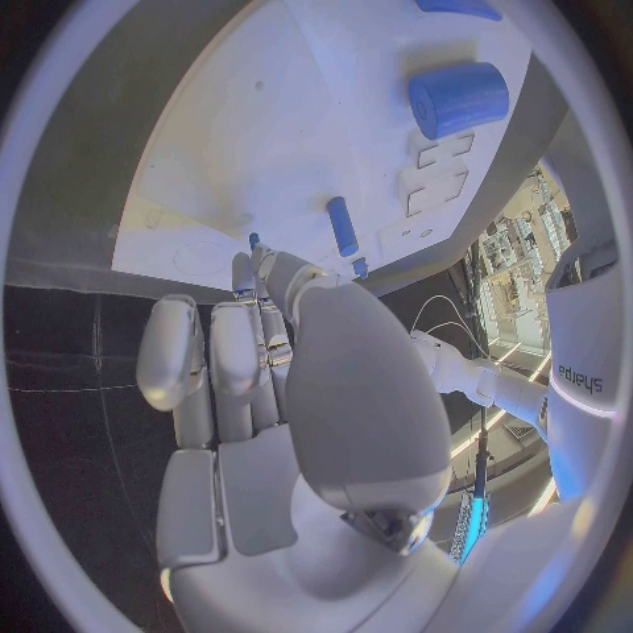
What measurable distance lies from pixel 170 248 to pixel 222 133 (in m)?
0.120

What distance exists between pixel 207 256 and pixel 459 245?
23.12 inches

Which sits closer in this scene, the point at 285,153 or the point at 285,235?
the point at 285,153

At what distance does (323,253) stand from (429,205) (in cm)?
14.6

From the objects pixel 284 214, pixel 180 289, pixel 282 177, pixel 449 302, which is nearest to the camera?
pixel 282 177

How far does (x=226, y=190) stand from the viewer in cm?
10.6

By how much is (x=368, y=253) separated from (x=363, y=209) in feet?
0.363

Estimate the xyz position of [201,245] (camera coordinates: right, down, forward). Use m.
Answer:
(-0.112, -0.058, 0.158)

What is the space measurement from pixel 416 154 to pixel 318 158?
0.078 meters

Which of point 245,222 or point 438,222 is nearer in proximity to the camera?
point 245,222

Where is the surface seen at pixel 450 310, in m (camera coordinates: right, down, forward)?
(0.634, -0.019, 0.660)

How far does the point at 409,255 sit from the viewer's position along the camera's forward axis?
1.141ft

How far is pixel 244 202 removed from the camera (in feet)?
0.404

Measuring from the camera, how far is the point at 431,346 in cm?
37.7

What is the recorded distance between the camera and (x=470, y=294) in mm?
608

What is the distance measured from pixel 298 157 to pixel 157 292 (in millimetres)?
245

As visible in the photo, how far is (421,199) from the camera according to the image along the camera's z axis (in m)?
0.139

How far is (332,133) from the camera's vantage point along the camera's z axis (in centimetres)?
9.1

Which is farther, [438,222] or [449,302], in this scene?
[449,302]

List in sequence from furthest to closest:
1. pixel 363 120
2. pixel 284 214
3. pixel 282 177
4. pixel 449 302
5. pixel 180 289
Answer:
pixel 449 302 → pixel 180 289 → pixel 284 214 → pixel 282 177 → pixel 363 120

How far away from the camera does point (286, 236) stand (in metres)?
0.185

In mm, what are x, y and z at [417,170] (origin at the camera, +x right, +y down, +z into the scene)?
(90, -97, 114)

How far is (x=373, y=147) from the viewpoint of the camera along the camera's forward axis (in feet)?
0.342
